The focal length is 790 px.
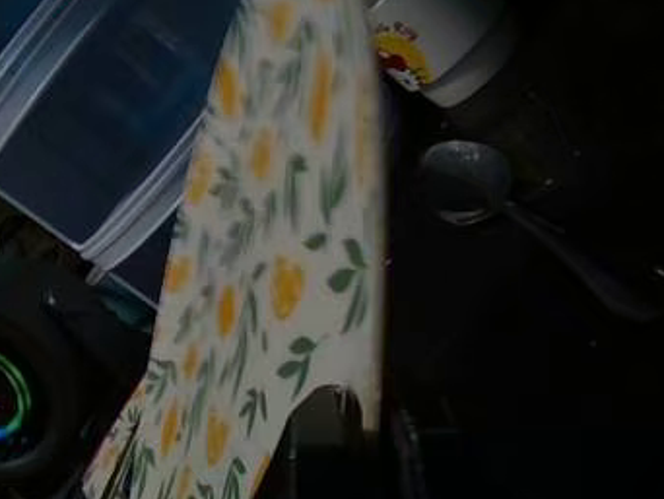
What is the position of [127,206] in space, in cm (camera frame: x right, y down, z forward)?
(-13.5, -2.9, 51.2)

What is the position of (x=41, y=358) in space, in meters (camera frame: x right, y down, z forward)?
(-0.209, 0.078, 0.551)

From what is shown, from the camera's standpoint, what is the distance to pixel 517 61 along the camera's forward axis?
0.48 m

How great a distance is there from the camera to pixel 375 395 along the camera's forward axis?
0.10 metres

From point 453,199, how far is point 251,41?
0.736 ft

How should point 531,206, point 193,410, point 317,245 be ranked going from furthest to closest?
point 531,206
point 193,410
point 317,245

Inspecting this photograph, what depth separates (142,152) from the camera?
52.1cm

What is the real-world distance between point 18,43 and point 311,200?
14.94 inches

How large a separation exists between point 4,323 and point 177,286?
1.166ft

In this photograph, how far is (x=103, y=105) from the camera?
49.3 cm

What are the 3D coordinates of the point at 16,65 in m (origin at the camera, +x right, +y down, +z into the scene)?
(-0.190, -0.112, 0.466)

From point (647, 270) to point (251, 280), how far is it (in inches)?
5.99

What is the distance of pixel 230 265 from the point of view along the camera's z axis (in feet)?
0.66

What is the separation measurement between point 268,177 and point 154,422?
0.11 metres

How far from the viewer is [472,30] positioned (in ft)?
1.56

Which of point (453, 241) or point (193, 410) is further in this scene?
point (453, 241)

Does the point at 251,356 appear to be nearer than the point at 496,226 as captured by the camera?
Yes

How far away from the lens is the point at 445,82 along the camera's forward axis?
0.50 meters

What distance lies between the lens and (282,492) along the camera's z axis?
0.08m

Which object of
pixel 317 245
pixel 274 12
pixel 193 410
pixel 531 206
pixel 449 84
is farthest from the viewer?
pixel 449 84

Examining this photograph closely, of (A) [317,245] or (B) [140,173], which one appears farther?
(B) [140,173]

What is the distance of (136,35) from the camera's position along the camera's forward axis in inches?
18.86
